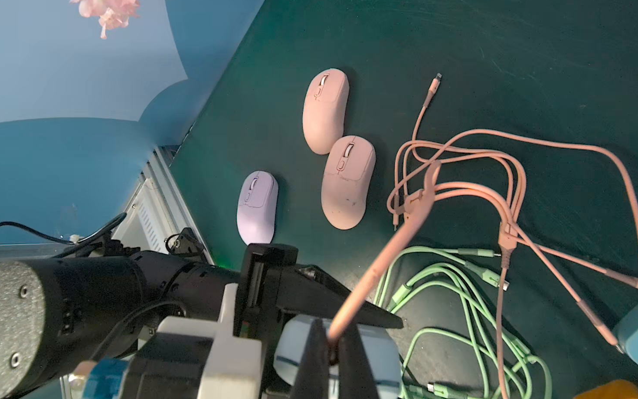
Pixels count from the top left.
Guess how far the spot at (x=515, y=90) is from the lens. (Unit: millimeters)
The spot at (x=515, y=90) is at a depth of 289 mm.
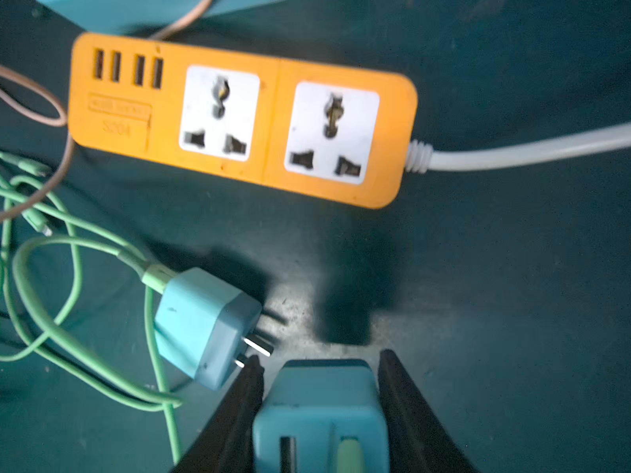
Guess how far the spot at (x=491, y=386) is from the lens. (Unit: millimeters)
The spot at (x=491, y=386) is at a depth of 141 mm.
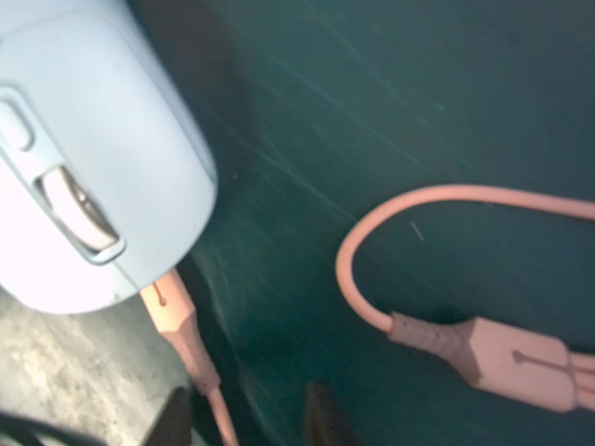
Guess how far the spot at (x=525, y=435) is from the lens. (Unit: millimeters)
The spot at (x=525, y=435) is at a depth of 107 mm.
